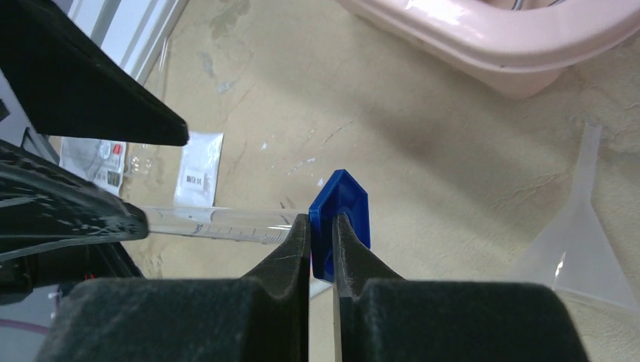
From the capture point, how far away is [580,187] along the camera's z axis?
0.191 meters

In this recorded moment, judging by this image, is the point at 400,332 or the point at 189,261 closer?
the point at 400,332

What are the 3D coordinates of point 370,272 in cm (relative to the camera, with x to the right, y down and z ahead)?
(1.1, 2.2, 8.2)

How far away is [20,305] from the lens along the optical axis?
505mm

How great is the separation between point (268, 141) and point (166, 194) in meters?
0.159

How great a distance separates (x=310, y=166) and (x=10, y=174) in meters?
0.203

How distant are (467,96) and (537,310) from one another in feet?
0.717

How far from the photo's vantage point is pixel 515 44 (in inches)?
3.25

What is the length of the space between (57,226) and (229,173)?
216 mm

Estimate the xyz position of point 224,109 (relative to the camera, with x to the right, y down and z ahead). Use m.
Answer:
(-0.105, -0.080, 0.339)

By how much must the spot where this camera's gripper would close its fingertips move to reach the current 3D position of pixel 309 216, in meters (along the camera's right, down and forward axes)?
(-0.005, -0.003, -0.013)

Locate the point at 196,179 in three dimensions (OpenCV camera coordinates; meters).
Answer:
(-0.139, -0.008, 0.351)

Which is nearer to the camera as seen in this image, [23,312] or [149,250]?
[149,250]

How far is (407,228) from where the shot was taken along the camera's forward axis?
0.242 metres

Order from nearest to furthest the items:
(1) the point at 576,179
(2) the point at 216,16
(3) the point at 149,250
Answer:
(1) the point at 576,179 → (2) the point at 216,16 → (3) the point at 149,250

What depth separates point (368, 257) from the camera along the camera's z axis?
3.67 inches

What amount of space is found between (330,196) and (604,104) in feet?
0.565

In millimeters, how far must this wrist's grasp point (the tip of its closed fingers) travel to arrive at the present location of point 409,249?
114

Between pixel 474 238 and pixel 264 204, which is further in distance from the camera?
pixel 264 204

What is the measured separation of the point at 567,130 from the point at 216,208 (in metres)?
0.292

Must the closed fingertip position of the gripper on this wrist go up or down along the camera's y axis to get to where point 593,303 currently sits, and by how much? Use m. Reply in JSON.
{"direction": "down", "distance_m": 0.052}

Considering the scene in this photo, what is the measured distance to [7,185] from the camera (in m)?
0.103

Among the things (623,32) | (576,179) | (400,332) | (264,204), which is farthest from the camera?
(264,204)

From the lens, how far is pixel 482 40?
8.6 centimetres

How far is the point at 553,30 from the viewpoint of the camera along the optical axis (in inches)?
3.10

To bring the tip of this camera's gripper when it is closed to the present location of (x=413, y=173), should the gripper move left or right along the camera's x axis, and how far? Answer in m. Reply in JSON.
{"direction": "right", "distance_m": 0.066}

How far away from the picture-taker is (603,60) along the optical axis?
0.188 metres
